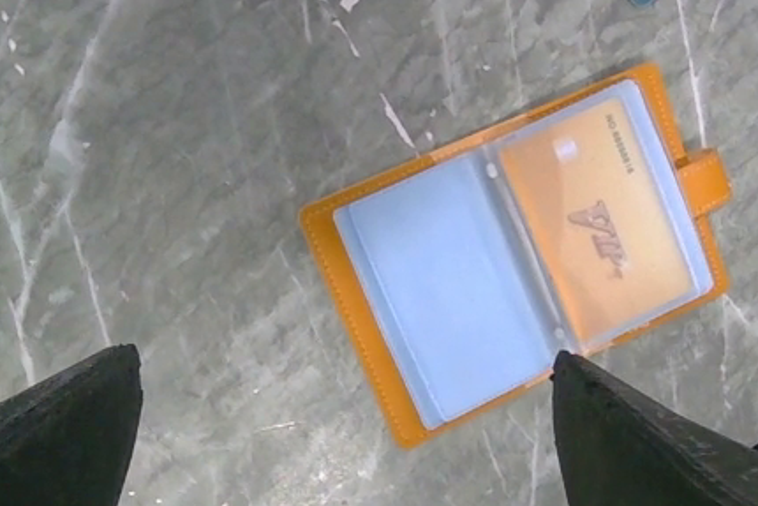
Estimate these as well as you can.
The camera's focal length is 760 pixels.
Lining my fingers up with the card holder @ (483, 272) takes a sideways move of 4.8 cm right.
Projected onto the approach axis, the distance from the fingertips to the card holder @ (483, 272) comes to 11.2 cm.
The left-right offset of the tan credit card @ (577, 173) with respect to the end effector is 8.5 cm right.
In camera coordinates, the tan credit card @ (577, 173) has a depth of 30.2 cm.
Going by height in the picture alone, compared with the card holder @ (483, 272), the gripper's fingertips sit lower.
